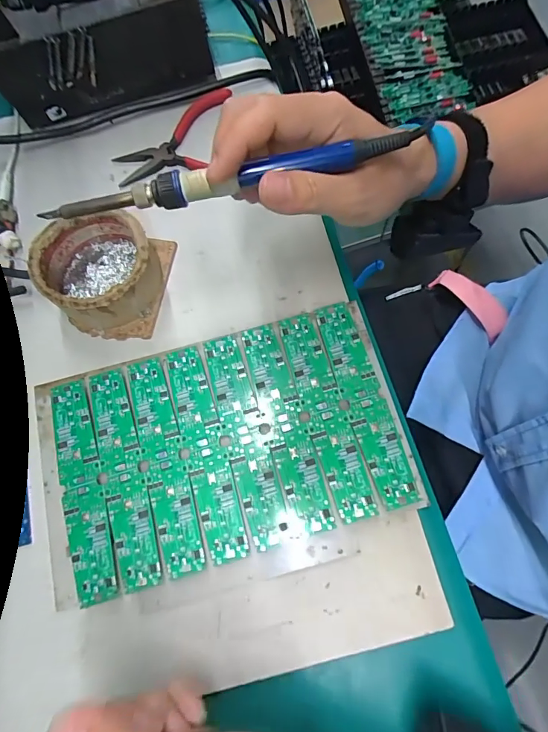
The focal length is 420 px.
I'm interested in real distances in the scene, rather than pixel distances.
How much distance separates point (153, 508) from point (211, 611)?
7.5 centimetres

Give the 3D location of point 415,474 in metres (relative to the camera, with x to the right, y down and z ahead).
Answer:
(0.096, 0.073, 0.282)

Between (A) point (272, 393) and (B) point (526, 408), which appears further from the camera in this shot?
(B) point (526, 408)

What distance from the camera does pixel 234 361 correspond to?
1.002ft

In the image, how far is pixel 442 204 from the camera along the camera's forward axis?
312 millimetres

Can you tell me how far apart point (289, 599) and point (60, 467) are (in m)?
0.18

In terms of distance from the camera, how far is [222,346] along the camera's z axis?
30.9 cm

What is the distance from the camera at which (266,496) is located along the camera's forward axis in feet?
0.91

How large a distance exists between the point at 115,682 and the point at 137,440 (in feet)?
0.48

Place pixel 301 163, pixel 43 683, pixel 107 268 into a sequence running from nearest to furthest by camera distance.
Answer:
pixel 301 163 < pixel 43 683 < pixel 107 268

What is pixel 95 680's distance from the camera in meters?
0.26

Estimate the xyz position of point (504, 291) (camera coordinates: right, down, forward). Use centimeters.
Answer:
(26.2, -8.4, 47.3)

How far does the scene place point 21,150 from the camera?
1.218ft

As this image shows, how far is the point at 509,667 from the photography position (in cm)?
87.3

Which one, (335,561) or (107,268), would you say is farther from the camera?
(107,268)

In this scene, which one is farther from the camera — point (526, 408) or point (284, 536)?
point (526, 408)

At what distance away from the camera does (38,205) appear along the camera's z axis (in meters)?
0.36

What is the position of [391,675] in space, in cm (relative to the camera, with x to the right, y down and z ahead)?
(7.4, 19.6, 26.4)

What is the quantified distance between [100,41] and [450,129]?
27.9 cm

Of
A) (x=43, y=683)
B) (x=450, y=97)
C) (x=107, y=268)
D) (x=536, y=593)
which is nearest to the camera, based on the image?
(x=43, y=683)

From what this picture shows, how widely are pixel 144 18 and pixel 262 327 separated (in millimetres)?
257

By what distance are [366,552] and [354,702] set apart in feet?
0.29

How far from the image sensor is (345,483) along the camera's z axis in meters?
0.28
